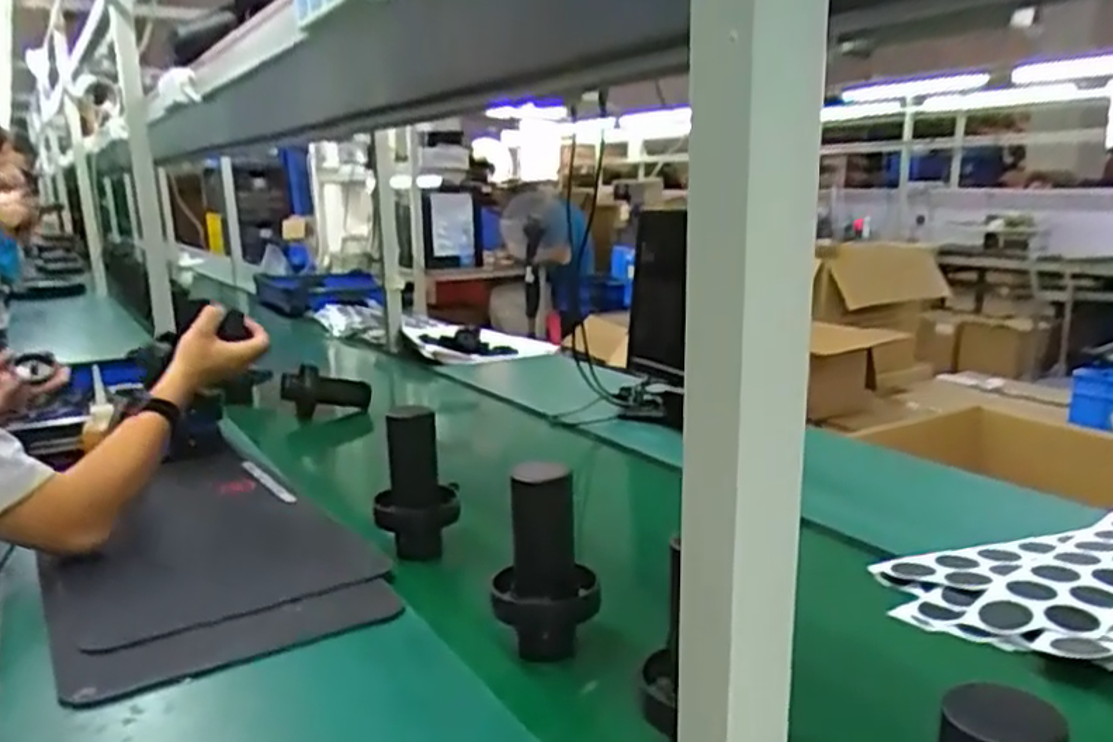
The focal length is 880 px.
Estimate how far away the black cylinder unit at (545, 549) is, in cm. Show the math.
Opposite edges: (517, 465), (564, 659)
True span ≈ 18.1 cm
Span in the image = √((564 − 517)² + (659 − 465)²) = 200 px
Distance from the camera = focal length × true span ÷ span in the image = 880 × 18.1 ÷ 200 = 79.6 cm
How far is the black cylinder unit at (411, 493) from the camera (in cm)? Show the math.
Opposite edges: (416, 405), (416, 561)
True span ≈ 17.8 cm
Span in the image = 561 − 405 = 156 px
Distance from the camera = focal length × true span ÷ span in the image = 880 × 17.8 ÷ 156 = 100.4 cm
